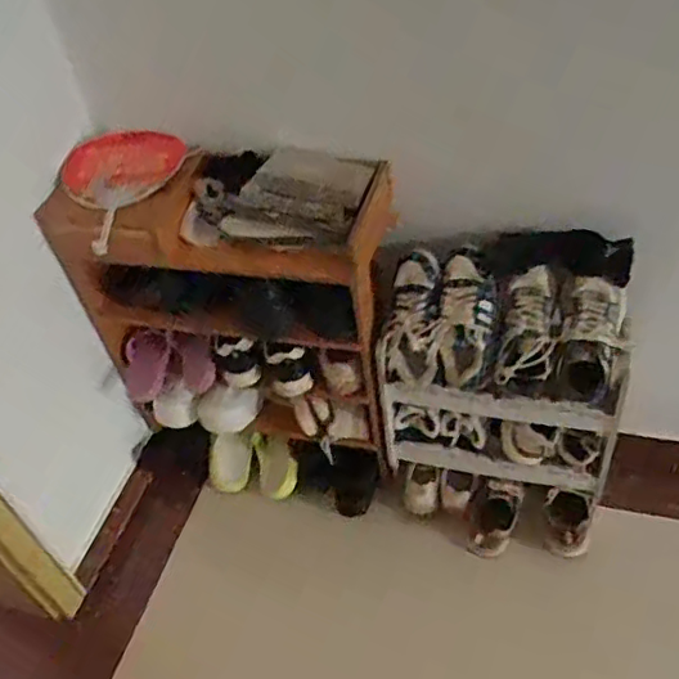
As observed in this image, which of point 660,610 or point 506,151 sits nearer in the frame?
point 506,151

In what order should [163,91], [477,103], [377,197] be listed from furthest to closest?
1. [163,91]
2. [377,197]
3. [477,103]

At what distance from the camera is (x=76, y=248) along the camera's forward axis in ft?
4.19

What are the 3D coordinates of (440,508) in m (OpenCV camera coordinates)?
(0.214, 0.359, 1.524)

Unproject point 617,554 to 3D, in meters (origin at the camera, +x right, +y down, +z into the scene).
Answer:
(0.542, 0.419, 1.400)

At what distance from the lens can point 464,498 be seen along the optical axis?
149.1 cm

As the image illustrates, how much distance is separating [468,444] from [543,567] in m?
0.30

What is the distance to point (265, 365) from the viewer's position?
1.39 meters

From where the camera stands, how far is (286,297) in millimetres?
1258

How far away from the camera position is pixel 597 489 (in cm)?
135.2

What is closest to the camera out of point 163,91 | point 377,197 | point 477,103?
point 477,103

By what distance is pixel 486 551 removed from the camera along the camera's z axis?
146.5 cm

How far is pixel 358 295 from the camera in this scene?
123.0 centimetres

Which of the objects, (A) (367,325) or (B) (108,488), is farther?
(B) (108,488)

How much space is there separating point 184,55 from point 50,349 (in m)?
0.65

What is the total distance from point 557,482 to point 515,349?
1.111 ft

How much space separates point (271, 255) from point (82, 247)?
34.3 cm

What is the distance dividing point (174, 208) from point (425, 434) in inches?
25.61

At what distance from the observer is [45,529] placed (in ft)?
5.04

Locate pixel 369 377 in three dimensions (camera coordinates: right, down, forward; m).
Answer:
(0.057, 0.072, 1.359)

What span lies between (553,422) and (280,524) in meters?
0.68

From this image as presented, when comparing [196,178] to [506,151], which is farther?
[196,178]

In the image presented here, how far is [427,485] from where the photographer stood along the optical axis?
4.954ft
